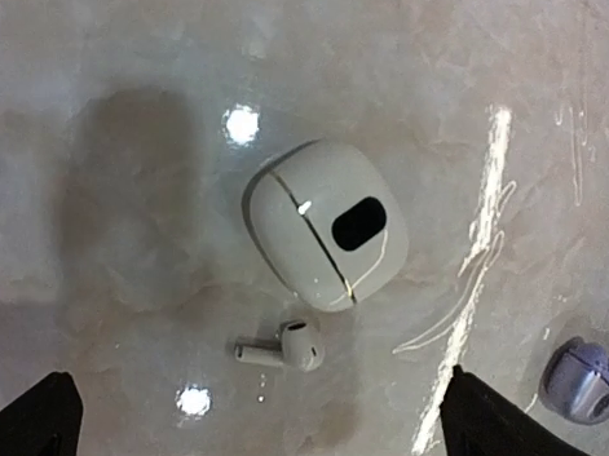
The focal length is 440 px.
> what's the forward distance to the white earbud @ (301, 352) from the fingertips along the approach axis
0.045m.
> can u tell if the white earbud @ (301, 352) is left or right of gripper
Right.
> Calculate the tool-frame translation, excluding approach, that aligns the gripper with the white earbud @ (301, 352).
Right 0.014m, down 0.030m.
